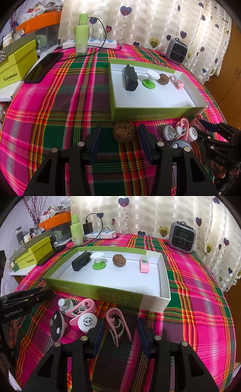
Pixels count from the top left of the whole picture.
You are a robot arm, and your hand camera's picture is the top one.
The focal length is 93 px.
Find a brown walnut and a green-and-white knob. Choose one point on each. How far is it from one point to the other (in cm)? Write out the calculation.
Brown walnut: at (124, 132), depth: about 10.7 cm
Green-and-white knob: at (150, 79), depth: about 19.4 cm
Difference in the image plane: about 10.5 cm
Depth difference = 19.4 - 10.7 = 8.7 cm
Total distance = sqrt(difference in the image plane^2 + depth difference^2) = sqrt(10.5^2 + 8.7^2) = 13.6 cm
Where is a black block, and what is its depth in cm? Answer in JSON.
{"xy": [130, 78], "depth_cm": 16.9}
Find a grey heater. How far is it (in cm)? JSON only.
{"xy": [176, 51], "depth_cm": 36.1}
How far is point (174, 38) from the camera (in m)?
0.45
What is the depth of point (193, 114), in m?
0.17
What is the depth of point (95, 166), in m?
0.09
